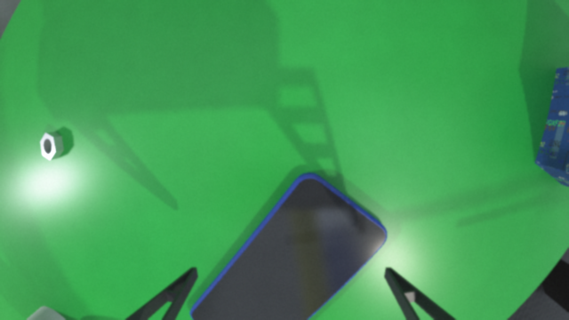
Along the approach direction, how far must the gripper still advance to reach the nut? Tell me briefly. 36 mm ahead.
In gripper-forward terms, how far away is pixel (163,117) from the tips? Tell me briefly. 39 mm.
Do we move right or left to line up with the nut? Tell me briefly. Left, I think.
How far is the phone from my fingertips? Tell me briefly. 30 mm away.
